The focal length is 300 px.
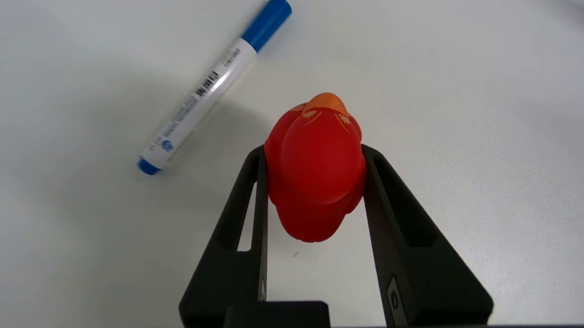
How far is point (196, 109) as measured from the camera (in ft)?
0.639

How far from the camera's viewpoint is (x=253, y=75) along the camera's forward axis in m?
0.211

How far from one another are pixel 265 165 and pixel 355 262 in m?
0.115

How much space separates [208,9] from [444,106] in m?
0.178

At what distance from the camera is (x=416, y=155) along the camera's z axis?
7.73 inches

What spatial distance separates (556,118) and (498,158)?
0.149ft

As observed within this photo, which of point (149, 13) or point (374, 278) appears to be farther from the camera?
point (149, 13)

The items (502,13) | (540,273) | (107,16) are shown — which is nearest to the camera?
(540,273)

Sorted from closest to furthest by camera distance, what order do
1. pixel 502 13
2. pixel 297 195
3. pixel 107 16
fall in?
pixel 297 195 → pixel 502 13 → pixel 107 16

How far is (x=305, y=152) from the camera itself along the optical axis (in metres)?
0.094

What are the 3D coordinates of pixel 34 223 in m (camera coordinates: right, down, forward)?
(-0.180, 0.042, 0.210)

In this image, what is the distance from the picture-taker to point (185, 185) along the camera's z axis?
0.205 meters

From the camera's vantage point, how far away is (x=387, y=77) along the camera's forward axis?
0.669 ft

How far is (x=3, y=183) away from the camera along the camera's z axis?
0.706 ft

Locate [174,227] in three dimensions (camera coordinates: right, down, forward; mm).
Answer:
(-79, 42, 202)

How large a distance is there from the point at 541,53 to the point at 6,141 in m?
0.376

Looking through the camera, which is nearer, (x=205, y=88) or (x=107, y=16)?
(x=205, y=88)

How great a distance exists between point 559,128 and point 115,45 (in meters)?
0.309

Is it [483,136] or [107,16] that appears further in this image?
[107,16]

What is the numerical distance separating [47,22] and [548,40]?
13.97 inches

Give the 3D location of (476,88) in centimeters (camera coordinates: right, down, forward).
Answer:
(12.2, -5.0, 19.9)

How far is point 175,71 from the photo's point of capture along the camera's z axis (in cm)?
21.5

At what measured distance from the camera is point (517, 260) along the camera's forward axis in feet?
0.604
